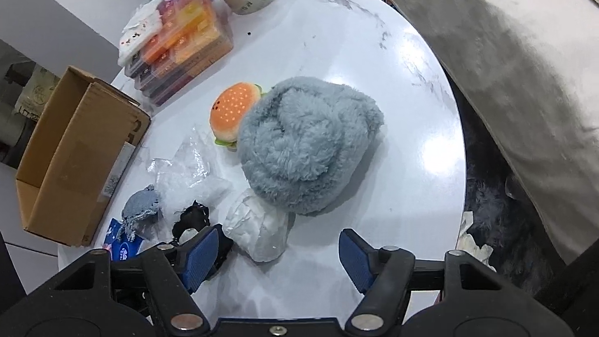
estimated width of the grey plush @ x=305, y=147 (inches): 3.1
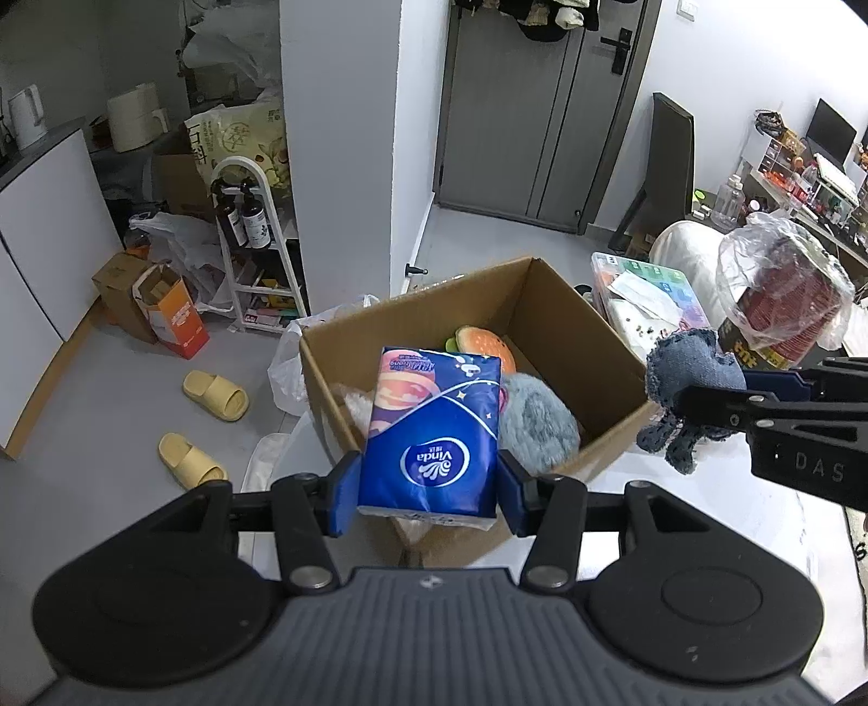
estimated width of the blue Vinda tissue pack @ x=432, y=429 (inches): 1.9
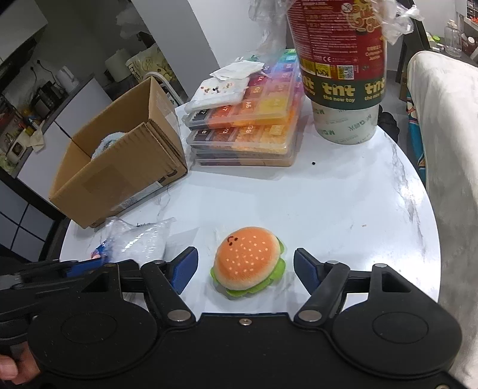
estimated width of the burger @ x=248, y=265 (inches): 2.3
